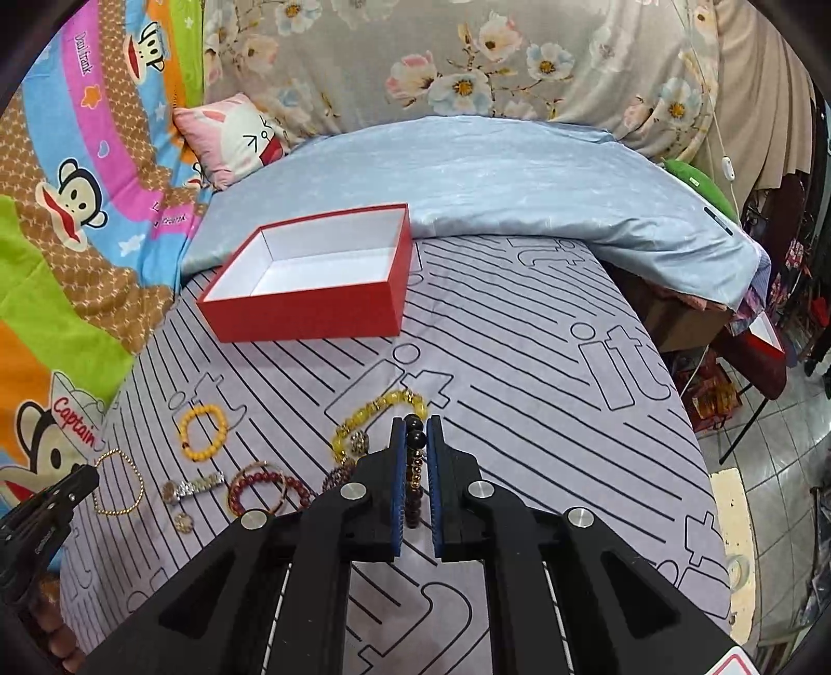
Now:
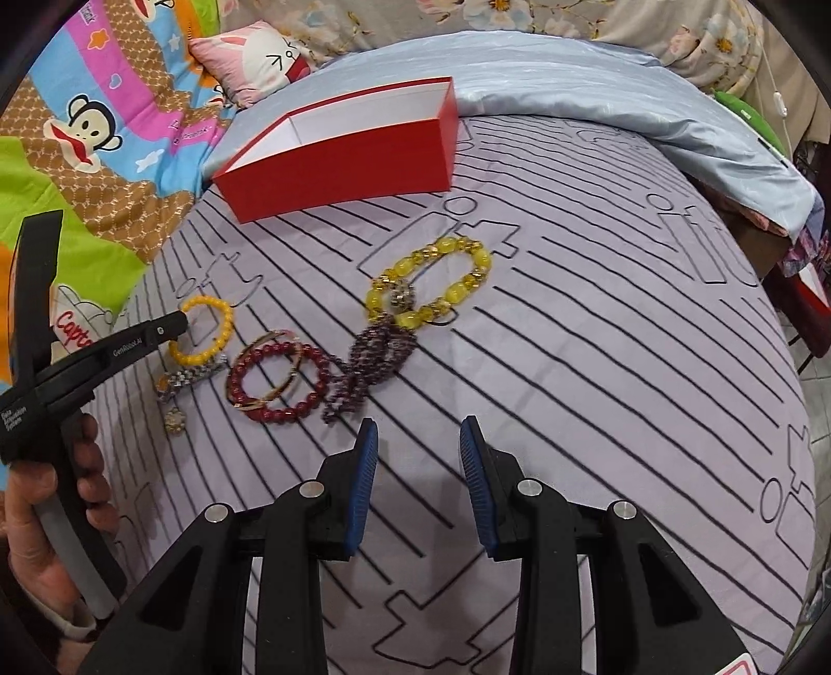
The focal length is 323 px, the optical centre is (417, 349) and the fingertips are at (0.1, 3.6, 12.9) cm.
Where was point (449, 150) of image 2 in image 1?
[399, 295]
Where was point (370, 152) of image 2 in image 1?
[330, 305]
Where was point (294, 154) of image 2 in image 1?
[266, 299]
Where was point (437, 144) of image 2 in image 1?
[386, 301]
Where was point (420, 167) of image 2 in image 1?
[373, 316]
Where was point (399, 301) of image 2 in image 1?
[357, 449]
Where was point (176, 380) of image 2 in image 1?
[181, 491]
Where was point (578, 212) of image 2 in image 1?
[504, 356]
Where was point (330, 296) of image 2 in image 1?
[304, 436]
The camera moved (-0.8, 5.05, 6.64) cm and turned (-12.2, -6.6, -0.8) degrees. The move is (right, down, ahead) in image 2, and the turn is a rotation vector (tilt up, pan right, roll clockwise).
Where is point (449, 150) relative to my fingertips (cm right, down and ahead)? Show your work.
In image 1: (399, 295)
Lens distortion: too large to triangulate
Estimated depth ≈ 23.9 cm
Right of the camera ≈ 2.8 cm
Down from the camera ≈ -17.1 cm
Offset = (right, down, depth) − fingertips = (2.8, -17.1, 23.9) − (0.1, 3.6, 12.9) = (2.7, -20.7, 11.0) cm
If I closed now, would that point be between the fingertips? no
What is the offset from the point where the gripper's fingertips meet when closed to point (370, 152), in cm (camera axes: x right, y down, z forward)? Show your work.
In image 1: (330, 305)
Lens distortion: too large to triangulate
Estimated depth ≈ 21.6 cm
Right of the camera ≈ -3.7 cm
Down from the camera ≈ -15.3 cm
Offset = (right, down, depth) − fingertips = (-3.7, -15.3, 21.6) − (0.1, 3.6, 12.9) = (-3.8, -18.9, 8.7) cm
If I closed now, would that point be between the fingertips? no
